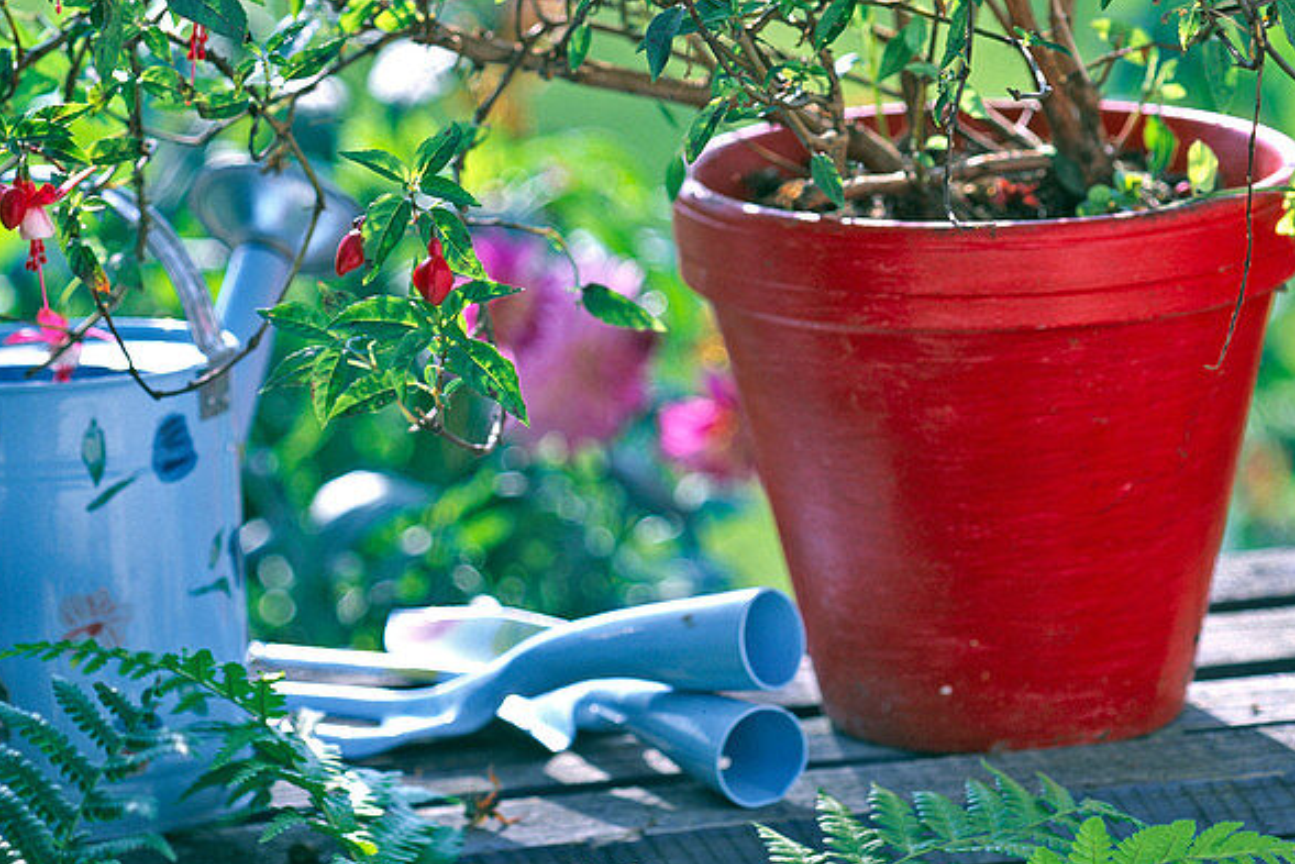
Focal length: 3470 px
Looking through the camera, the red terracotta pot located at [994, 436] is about 1.20 meters away.
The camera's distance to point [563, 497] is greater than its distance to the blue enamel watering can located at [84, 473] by 0.46 meters.
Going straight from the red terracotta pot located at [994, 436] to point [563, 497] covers 0.50 meters.
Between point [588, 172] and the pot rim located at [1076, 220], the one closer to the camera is the pot rim located at [1076, 220].
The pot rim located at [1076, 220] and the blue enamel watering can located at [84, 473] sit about 0.35 meters from each other.
